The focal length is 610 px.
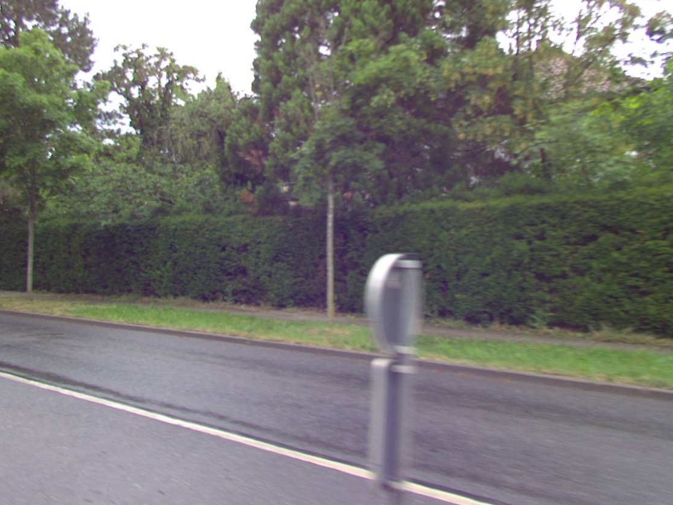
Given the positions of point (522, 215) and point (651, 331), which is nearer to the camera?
point (651, 331)

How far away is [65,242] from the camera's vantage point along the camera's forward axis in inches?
740

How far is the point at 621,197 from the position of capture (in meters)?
9.67

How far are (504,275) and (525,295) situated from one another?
469 mm

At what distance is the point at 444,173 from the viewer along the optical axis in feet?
41.8

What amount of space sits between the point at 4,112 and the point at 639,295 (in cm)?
1372

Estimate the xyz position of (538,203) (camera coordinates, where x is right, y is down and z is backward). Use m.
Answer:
(3.42, -0.82, -10.45)

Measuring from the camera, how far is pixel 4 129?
1370 cm

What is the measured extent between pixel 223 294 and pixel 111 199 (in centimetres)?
362

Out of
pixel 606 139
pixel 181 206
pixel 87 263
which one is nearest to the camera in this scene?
pixel 606 139

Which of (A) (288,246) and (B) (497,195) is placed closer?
(B) (497,195)

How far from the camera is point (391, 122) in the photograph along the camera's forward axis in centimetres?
1000

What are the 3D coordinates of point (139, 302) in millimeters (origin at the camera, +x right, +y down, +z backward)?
(-5537, 1373, -16743)

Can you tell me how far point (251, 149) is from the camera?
45.3 ft

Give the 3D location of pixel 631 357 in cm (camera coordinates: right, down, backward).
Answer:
(365, 127, -776)

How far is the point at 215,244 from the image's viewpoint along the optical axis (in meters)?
14.9

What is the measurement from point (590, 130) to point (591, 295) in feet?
10.2

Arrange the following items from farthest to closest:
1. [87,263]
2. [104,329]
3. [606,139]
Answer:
[87,263] → [104,329] → [606,139]

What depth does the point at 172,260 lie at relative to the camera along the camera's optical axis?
15871 mm

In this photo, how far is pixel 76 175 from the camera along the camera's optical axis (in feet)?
47.1

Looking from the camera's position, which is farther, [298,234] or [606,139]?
[298,234]

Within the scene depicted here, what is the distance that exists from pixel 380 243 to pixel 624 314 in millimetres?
4516

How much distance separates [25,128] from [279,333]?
8.96 meters
